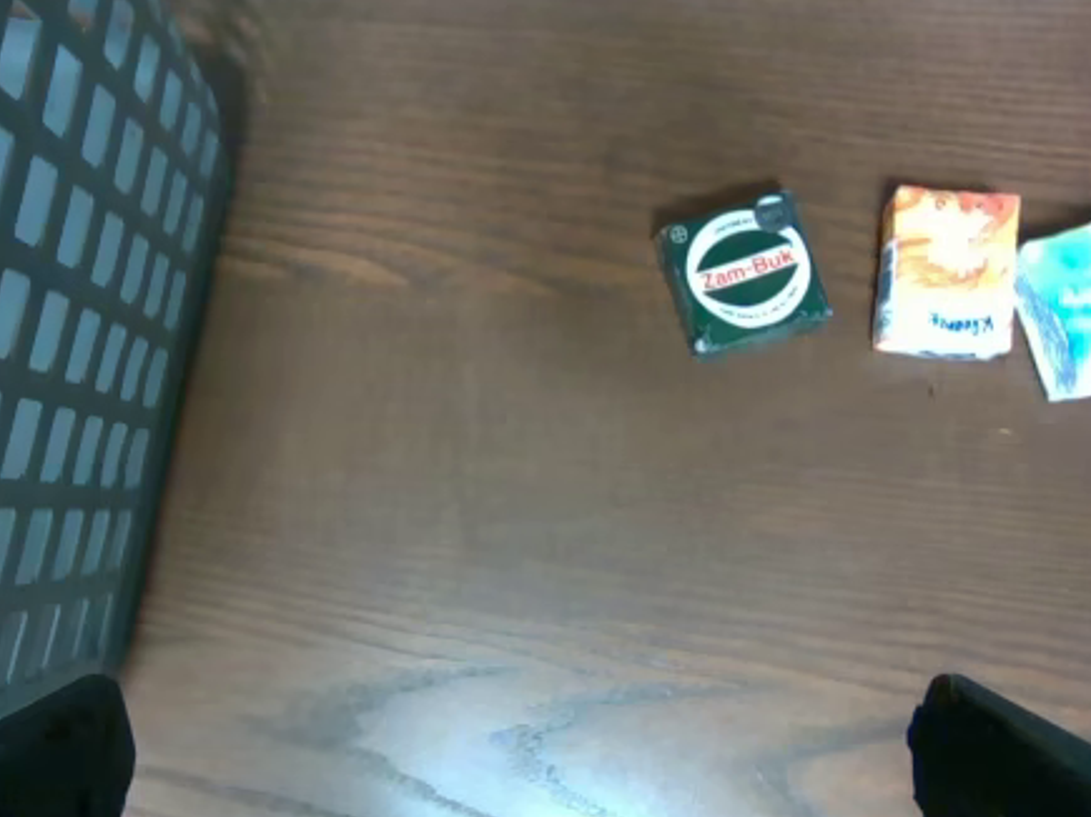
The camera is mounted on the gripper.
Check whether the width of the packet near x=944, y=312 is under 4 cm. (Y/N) N.
